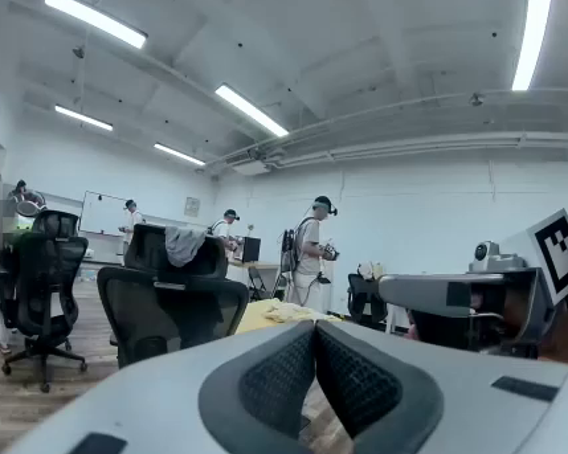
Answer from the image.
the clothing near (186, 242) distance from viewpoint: 0.55 m.
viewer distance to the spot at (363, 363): 0.07 m.
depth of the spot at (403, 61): 1.94 m.
